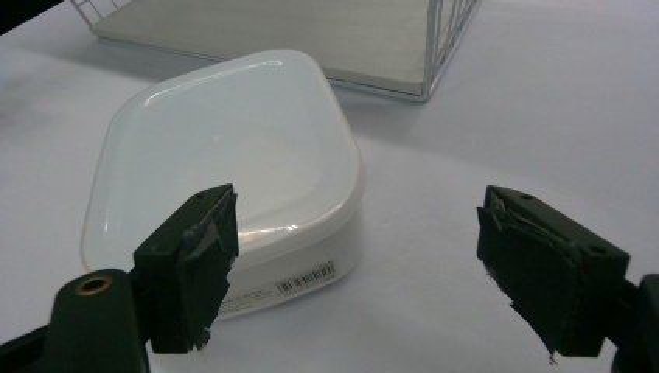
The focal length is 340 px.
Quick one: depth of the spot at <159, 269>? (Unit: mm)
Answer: Approx. 68 mm
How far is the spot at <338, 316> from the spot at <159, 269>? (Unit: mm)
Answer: Approx. 114 mm
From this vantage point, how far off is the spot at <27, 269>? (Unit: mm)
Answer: Approx. 209 mm
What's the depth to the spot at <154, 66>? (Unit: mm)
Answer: Approx. 336 mm
